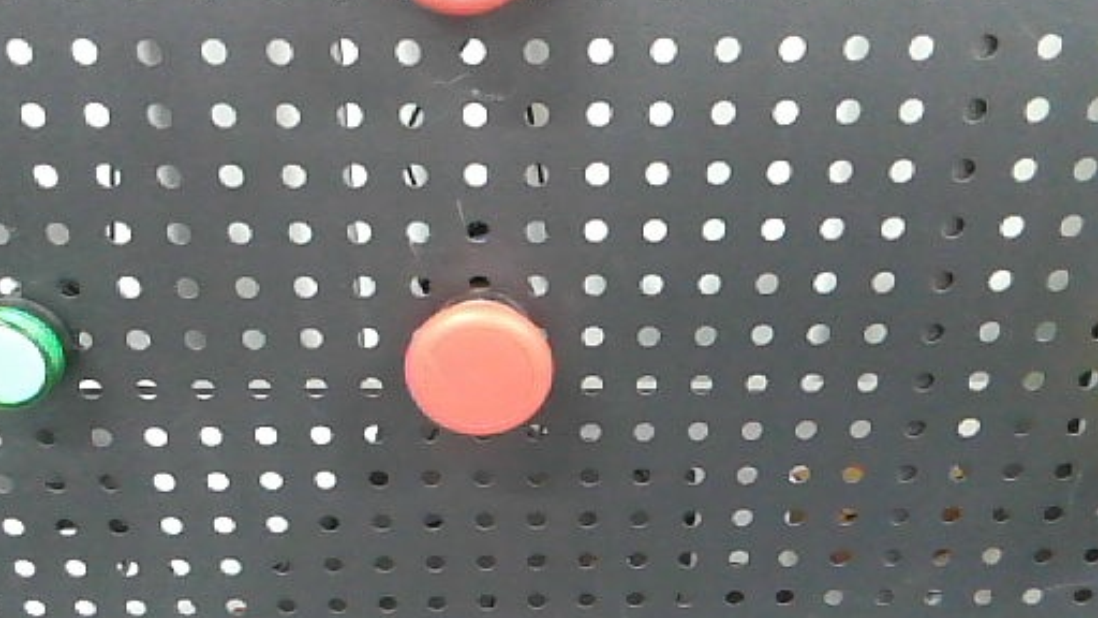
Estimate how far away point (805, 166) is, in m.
0.274
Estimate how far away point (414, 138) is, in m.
0.271
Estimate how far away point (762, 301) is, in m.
0.290
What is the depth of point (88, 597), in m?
0.336
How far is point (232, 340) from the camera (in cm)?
29.4
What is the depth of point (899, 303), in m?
0.294
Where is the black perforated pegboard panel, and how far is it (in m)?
(854, 200), 0.279 m
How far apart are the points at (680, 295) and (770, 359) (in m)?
0.033
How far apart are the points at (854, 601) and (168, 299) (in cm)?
23.1
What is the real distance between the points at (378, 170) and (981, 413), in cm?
18.8
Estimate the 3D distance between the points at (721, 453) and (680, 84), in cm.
11.0
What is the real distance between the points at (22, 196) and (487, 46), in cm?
12.8
